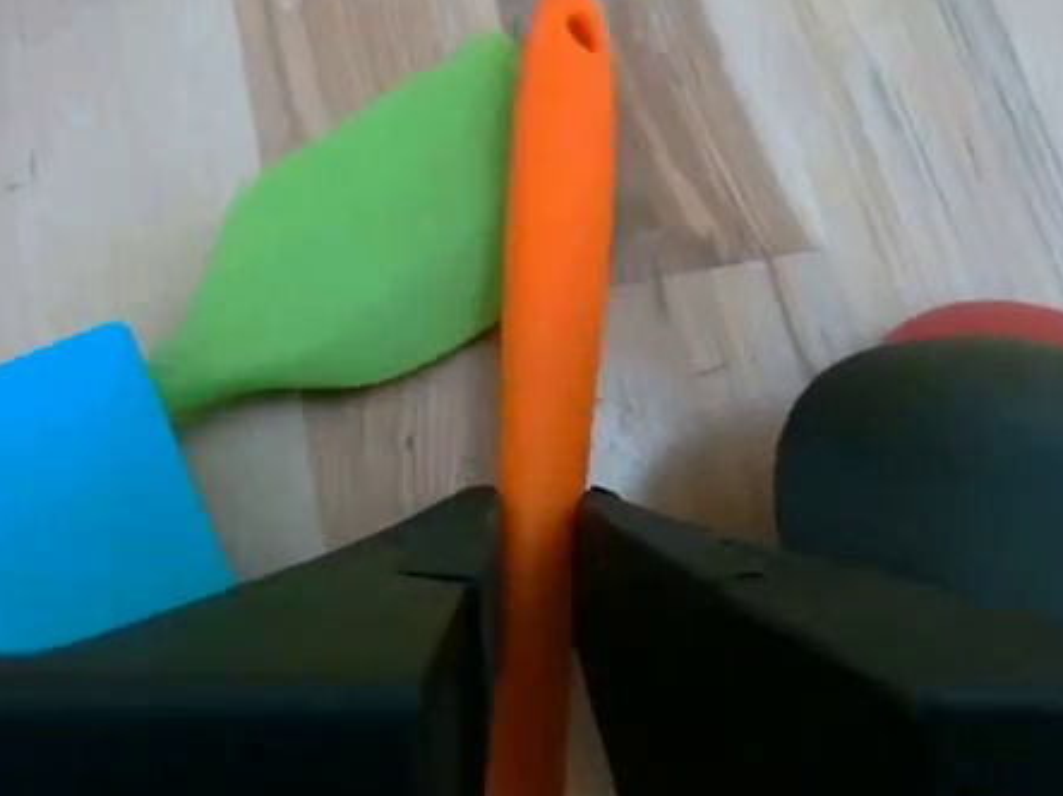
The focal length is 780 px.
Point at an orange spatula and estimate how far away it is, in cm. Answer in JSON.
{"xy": [545, 243], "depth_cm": 10.2}
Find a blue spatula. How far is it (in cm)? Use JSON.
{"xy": [37, 521], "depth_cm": 9.1}
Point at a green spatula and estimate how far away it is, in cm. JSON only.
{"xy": [349, 260], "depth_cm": 11.0}
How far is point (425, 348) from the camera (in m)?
0.110
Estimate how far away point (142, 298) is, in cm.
11.2
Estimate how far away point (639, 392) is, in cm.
11.4
